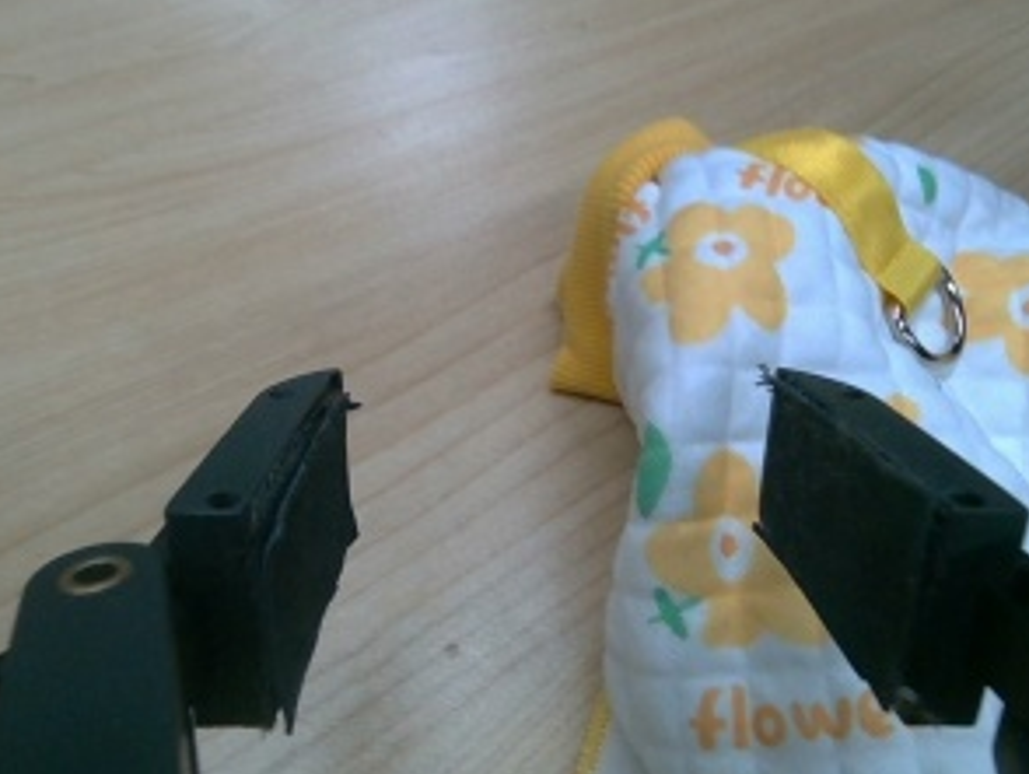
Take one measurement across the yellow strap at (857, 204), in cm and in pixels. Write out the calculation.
True size ≈ 4.0 cm
Endpoints: (788, 135), (934, 281)
Size in the image = √((934 - 788)² + (281 - 135)²) = 206 px
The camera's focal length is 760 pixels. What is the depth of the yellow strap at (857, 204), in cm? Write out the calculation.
Depth = focal length · true size / size in the image = 760 · 4.0 / 206 = 14.8 cm
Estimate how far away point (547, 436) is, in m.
0.173
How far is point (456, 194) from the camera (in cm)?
21.6
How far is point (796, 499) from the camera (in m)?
0.087
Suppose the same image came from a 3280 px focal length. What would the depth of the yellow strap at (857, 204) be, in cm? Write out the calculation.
Depth = focal length · true size / size in the image = 3280 · 4.0 / 206 = 63.7 cm
